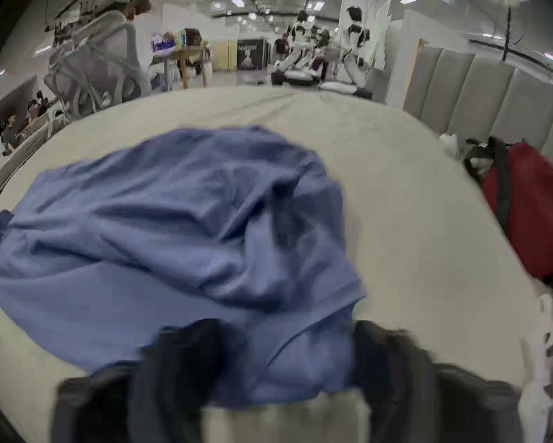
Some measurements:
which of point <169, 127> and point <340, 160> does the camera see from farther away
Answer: point <169, 127>
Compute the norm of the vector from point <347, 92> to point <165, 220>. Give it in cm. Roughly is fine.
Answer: 271 centimeters
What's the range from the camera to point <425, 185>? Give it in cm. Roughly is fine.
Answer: 23 centimeters
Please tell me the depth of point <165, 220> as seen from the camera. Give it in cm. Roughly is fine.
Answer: 14 centimeters
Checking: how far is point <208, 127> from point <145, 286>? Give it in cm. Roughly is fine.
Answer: 28 centimeters
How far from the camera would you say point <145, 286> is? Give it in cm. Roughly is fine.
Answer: 11 centimeters
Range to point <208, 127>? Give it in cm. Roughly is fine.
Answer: 30 centimeters
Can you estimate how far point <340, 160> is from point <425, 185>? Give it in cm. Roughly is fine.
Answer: 14 centimeters
